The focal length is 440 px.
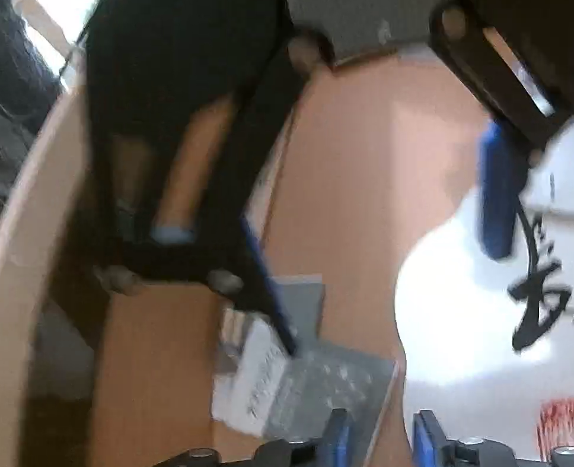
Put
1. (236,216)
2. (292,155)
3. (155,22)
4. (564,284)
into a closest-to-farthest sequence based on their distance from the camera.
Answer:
(155,22) → (236,216) → (564,284) → (292,155)

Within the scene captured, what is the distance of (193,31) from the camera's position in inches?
4.03

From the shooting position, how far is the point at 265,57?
4.29 inches

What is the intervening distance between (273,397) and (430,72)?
24.9cm

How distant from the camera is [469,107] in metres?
0.280

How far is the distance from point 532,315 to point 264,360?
0.137 meters

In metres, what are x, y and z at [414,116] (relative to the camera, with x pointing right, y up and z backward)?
(0.082, 0.081, -0.283)

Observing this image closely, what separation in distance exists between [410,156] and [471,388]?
0.479ft

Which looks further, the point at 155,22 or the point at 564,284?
the point at 564,284

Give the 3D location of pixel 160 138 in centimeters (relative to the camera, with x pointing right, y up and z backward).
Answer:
(-3.5, 2.7, -11.7)

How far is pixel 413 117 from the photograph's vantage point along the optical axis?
283 mm

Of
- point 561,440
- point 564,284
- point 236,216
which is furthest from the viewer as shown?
point 564,284

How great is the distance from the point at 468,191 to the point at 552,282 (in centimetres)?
7.3

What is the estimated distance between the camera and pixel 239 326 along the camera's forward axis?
22.6cm

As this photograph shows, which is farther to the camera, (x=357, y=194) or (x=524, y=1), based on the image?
(x=357, y=194)

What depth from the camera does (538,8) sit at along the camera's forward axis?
0.113 meters

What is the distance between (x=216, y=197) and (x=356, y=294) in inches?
4.66

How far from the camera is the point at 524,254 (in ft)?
0.695

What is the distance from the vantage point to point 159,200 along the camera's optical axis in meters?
0.128

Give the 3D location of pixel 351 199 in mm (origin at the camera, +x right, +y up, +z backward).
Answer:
(37, 20, -256)

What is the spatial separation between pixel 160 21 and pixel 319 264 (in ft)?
0.535

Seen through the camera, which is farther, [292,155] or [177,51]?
[292,155]

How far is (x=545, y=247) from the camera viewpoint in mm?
211
